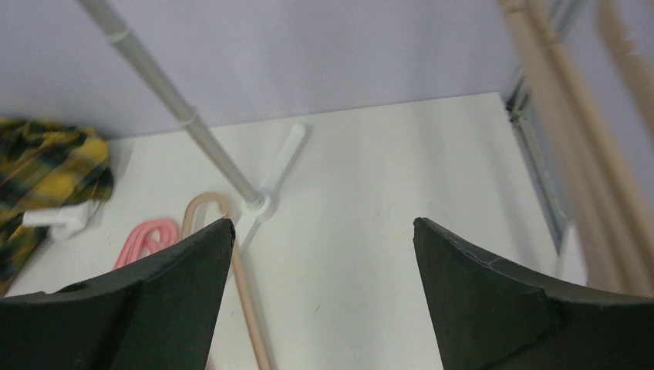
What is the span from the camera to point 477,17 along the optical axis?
52.0 centimetres

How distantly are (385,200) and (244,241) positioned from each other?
0.253 meters

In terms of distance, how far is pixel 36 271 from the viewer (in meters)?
0.626

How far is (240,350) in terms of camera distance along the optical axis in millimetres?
500

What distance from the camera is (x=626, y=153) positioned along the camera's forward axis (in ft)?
1.347

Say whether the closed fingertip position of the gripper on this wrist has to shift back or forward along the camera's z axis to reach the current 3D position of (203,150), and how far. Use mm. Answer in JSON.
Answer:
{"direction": "forward", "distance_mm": 289}

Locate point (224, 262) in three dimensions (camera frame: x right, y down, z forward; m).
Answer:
(-0.041, 0.031, 0.136)

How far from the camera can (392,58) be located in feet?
1.924

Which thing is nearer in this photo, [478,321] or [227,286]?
[478,321]

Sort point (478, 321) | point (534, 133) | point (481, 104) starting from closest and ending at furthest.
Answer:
point (478, 321), point (534, 133), point (481, 104)

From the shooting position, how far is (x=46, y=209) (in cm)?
60.9

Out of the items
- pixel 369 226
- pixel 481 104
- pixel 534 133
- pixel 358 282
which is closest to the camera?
pixel 358 282

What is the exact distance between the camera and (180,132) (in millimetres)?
742

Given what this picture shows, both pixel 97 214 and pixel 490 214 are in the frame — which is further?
pixel 97 214

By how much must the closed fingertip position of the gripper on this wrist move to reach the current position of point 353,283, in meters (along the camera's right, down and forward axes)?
(0.046, 0.135, 0.372)

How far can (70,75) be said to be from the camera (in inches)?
23.92

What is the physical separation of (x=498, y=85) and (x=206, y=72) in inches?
21.87

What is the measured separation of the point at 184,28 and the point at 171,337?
1.840 ft

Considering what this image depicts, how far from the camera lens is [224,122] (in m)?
0.722

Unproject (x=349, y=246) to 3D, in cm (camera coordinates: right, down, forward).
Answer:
(4.0, 9.9, 55.1)

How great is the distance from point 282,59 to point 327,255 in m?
0.348

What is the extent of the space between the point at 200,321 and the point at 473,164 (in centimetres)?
57.1

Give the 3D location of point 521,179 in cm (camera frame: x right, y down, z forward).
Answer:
(33.1, -1.1, 55.9)

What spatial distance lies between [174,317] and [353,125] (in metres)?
0.607

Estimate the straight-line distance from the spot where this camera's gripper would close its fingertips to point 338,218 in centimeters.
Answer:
43.1

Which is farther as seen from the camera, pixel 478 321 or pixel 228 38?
pixel 228 38

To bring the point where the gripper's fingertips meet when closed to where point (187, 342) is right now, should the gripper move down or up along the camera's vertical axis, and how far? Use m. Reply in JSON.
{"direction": "down", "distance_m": 0.030}
